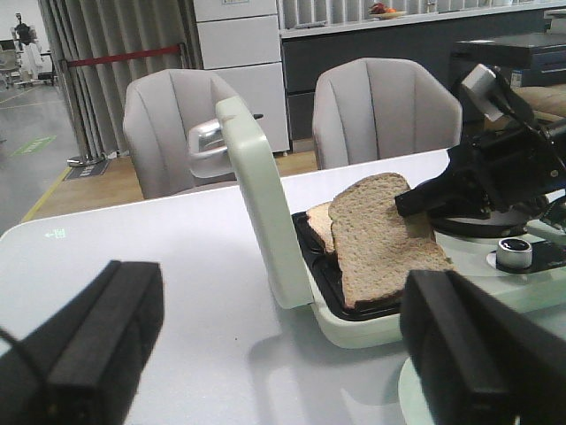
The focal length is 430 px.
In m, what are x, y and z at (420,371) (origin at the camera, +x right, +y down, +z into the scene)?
(0.030, 0.039, 0.096)

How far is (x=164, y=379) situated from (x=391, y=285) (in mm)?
244

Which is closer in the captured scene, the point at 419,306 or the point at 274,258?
the point at 419,306

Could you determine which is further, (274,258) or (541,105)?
(541,105)

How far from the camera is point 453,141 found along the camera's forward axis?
1358mm

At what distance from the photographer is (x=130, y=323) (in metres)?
0.08

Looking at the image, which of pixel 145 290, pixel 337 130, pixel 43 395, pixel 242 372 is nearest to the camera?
pixel 43 395

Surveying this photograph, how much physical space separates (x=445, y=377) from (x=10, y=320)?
24.47 inches

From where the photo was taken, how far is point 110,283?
3.60 inches

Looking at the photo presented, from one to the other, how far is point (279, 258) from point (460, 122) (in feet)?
3.80

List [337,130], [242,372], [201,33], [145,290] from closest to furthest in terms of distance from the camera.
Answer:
[145,290] < [242,372] < [337,130] < [201,33]

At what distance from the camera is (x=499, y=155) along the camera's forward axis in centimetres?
37.2

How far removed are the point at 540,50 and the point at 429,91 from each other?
0.88 m

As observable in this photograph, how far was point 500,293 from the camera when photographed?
418 mm

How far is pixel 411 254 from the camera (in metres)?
0.42

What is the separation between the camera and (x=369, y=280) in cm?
42.0

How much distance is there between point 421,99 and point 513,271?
40.93 inches

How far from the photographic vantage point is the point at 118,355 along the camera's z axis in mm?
77

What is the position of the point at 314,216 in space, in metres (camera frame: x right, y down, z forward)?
(0.041, 0.032, 0.583)

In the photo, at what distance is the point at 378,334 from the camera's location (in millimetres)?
404

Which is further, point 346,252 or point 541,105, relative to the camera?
point 541,105

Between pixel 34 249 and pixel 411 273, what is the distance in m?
0.78

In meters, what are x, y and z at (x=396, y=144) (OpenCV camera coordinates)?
(0.374, -0.159, 1.440)
